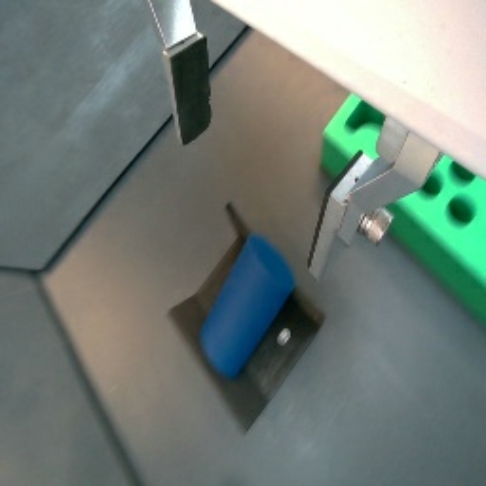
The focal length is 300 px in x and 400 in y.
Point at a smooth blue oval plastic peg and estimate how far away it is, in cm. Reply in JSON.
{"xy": [261, 281], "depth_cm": 24.9}
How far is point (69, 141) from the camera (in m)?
0.37
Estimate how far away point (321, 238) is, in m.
0.12
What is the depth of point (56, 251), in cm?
39.4
